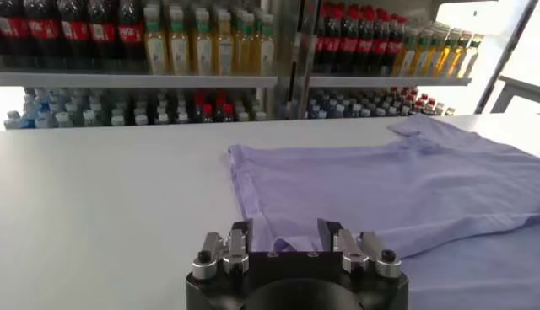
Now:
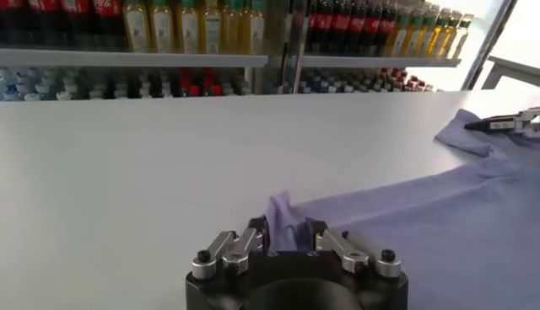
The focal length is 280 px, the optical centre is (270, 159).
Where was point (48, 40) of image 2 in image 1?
[78, 65]
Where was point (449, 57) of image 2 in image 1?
[459, 76]
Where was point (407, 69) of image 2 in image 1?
[418, 87]
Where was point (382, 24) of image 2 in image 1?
[390, 45]
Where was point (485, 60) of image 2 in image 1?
[496, 79]
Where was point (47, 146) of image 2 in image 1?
[73, 168]
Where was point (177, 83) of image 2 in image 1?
[192, 102]
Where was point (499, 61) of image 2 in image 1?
[509, 81]
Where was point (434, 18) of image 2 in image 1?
[443, 39]
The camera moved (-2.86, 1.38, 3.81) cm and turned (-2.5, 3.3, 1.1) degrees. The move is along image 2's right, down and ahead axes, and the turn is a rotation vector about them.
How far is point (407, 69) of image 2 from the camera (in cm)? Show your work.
Same point in image 1: (418, 87)
Lens distortion: small
With the camera's turn undone = (418, 87) rotated by (2.5, -3.3, -1.1) degrees = (398, 73)
Parallax in x = 398 - 407 = -9 px, too small to triangulate
Depth by eye ≈ 163.1 cm
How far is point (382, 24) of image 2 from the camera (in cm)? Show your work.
Same point in image 1: (390, 45)
Lens distortion: small
With the camera's turn undone = (390, 45) rotated by (2.5, -3.3, -1.1) degrees = (371, 31)
Parallax in x = 371 - 382 = -11 px
Pixels from centre = 371 - 270 = 101 px
Depth = (focal length × move right - pixels from centre × move ahead) / parallax = (280 × (-2.86) - 101 × 3.81) / (-11) = (-800.8 - 384.81) / (-11) = -1185.61 / (-11) = 107.8 cm
